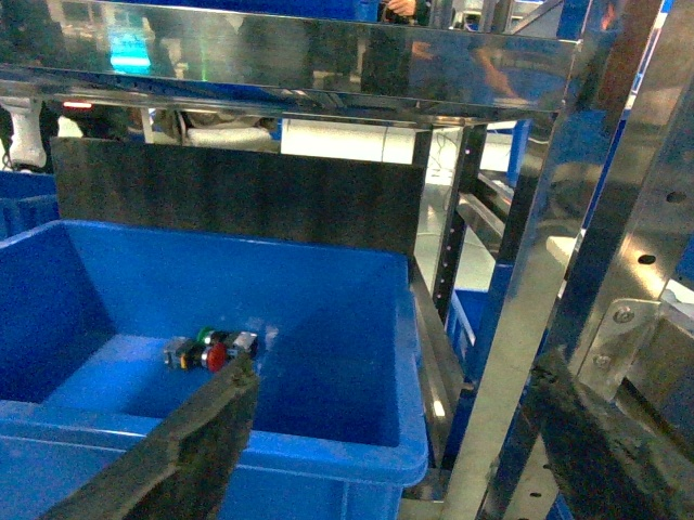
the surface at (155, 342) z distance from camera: 24 inches.
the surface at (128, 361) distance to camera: 22 inches.
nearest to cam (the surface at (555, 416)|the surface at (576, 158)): The surface at (555, 416).
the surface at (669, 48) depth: 11 inches.
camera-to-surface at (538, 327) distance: 12 inches.
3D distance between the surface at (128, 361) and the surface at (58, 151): 11 inches.
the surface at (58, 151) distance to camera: 22 inches.
